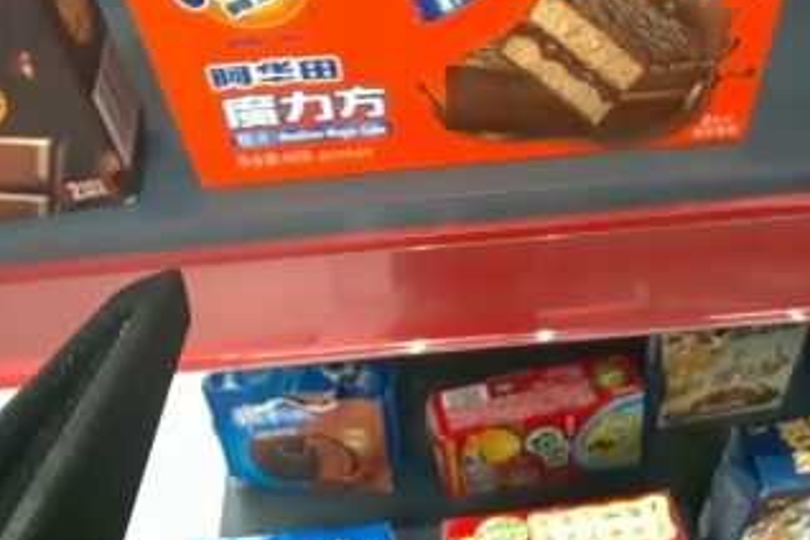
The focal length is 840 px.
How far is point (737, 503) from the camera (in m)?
0.485
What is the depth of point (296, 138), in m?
0.229
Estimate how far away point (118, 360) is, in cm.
10.1
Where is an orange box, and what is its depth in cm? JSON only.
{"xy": [390, 26], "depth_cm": 20.4}
